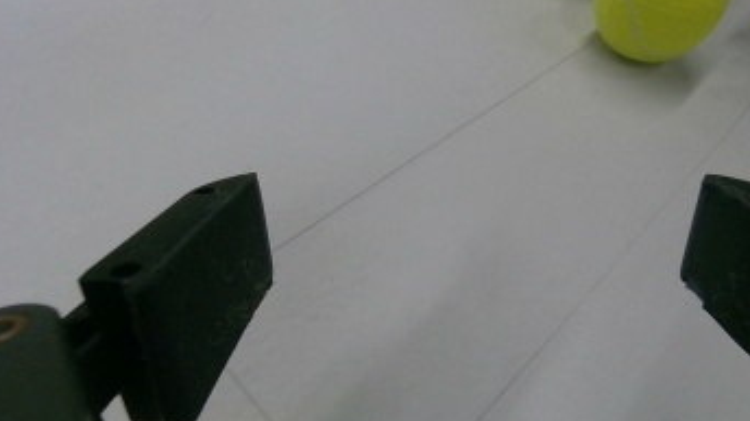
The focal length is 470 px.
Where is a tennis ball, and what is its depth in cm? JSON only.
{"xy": [657, 11], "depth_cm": 23.2}
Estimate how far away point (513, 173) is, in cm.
21.0
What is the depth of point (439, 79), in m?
0.24
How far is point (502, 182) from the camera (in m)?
0.21
